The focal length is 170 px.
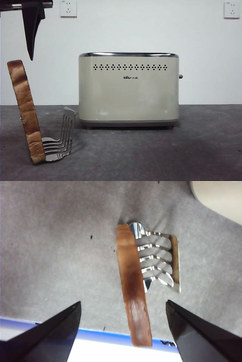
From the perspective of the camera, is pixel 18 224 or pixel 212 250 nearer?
pixel 18 224

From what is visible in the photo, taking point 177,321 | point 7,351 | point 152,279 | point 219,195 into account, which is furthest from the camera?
point 152,279

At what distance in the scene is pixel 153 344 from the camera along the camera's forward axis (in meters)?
0.34

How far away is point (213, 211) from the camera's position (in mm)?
280

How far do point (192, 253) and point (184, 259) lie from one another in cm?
1.6

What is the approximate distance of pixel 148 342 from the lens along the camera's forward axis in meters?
0.15

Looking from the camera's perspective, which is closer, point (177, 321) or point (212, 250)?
point (177, 321)

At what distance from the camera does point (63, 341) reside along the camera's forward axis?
0.10 m

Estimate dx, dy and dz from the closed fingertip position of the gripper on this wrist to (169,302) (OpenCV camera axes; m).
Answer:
(0.033, -0.006, 0.004)

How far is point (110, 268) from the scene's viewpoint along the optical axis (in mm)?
269

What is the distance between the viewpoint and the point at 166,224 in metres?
0.27

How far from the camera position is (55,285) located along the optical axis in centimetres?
25.7

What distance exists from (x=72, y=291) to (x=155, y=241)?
15.2 centimetres

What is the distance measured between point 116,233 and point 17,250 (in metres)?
0.14

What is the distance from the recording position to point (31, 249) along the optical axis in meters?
0.23

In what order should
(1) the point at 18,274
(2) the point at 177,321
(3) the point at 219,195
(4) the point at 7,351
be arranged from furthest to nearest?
(1) the point at 18,274 > (3) the point at 219,195 > (2) the point at 177,321 > (4) the point at 7,351

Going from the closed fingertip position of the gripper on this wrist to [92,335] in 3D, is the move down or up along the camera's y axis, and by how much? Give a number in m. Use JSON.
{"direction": "down", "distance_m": 0.081}

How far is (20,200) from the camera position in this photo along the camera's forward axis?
213mm

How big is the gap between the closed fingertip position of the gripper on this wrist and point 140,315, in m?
0.02

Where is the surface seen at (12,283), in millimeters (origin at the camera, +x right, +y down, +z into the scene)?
(-157, 16, 242)

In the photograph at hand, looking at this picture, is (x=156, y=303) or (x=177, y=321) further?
(x=156, y=303)

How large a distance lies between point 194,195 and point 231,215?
0.06 metres

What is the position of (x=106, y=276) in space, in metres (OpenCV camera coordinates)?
(-0.027, 0.008, 0.272)

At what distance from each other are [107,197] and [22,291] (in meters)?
0.18

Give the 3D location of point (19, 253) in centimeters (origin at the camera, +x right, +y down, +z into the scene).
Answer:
(-14.0, -2.5, 23.2)

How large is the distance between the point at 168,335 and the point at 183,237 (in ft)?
0.64

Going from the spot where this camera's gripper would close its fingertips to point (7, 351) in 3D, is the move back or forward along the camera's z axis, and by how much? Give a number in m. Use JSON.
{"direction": "back", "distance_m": 0.063}
